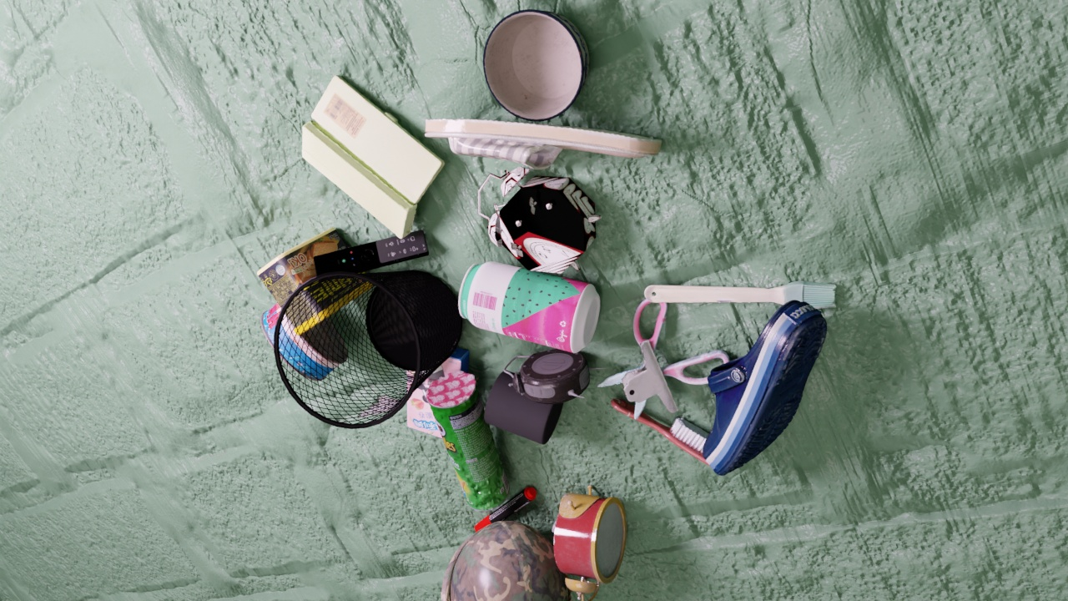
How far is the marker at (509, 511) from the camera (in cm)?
120.3
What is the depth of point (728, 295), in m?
0.887
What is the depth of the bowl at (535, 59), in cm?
83.7
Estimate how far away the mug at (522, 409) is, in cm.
106.8
